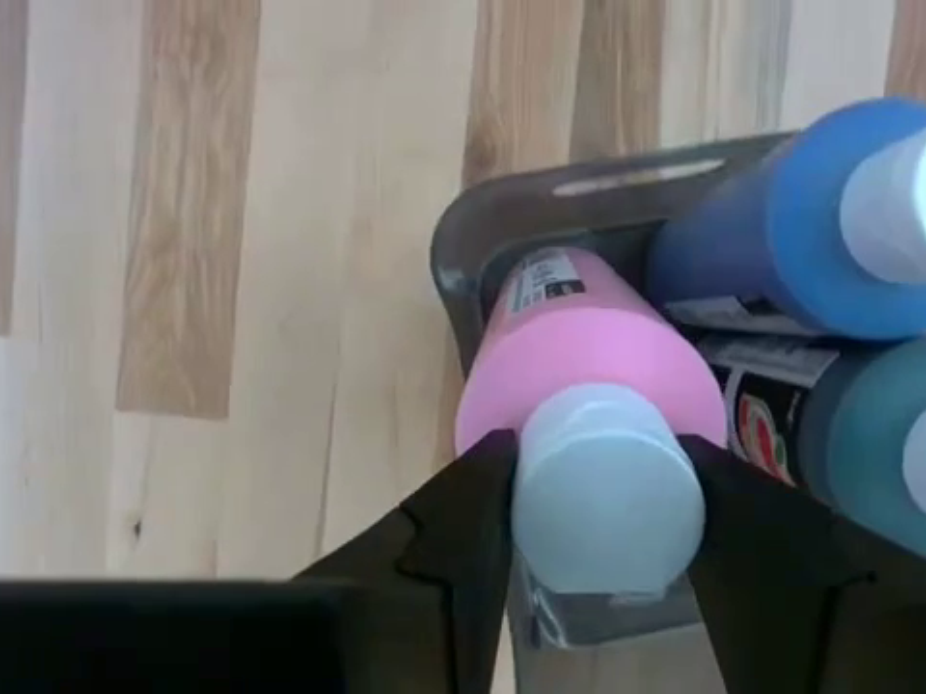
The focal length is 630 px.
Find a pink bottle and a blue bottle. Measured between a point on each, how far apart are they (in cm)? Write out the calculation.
Pink bottle: at (591, 378), depth ~ 11.0 cm
Blue bottle: at (844, 241), depth ~ 12.2 cm
Gap in the image plane ~ 5.7 cm
Depth gap = 12.2 - 11.0 = 1.2 cm
Straight-line distance = sqrt(gap in the image plane**2 + depth gap**2) = sqrt(5.7**2 + 1.2**2) = 5.8 cm
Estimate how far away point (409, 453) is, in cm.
26.3
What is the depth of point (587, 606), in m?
0.27
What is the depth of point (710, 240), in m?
0.16
